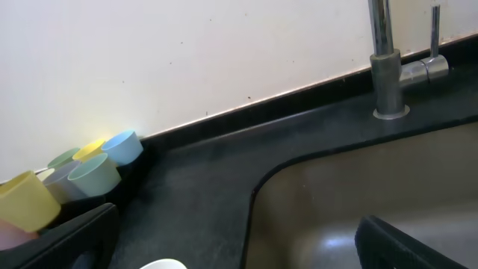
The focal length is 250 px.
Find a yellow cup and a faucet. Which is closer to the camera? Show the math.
Yellow cup: pixel (90, 150), depth ≈ 55.4 cm
Faucet: pixel (393, 77), depth ≈ 33.2 cm
Depths: 33.2 < 55.4
Closer: faucet
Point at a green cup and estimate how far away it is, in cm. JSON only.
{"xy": [95, 176], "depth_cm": 42.3}
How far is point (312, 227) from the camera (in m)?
0.384
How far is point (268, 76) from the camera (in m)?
0.469
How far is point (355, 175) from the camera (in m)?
0.355
